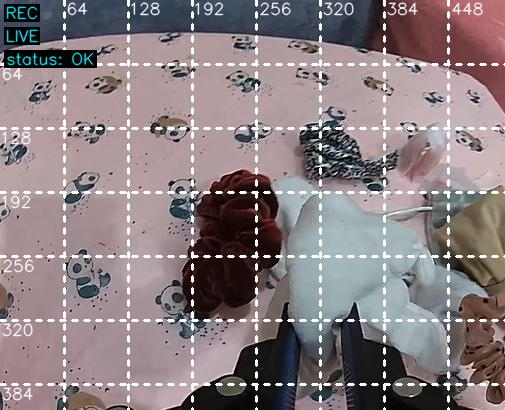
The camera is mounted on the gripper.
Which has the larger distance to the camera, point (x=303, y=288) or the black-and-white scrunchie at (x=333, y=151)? the black-and-white scrunchie at (x=333, y=151)
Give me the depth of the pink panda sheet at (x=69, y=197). 26.1 cm
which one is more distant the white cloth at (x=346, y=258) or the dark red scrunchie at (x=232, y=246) the dark red scrunchie
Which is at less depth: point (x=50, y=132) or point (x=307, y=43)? point (x=50, y=132)
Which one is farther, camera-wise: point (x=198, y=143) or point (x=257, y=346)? point (x=198, y=143)
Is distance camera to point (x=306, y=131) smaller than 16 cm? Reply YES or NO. NO
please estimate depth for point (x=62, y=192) 26.3 cm
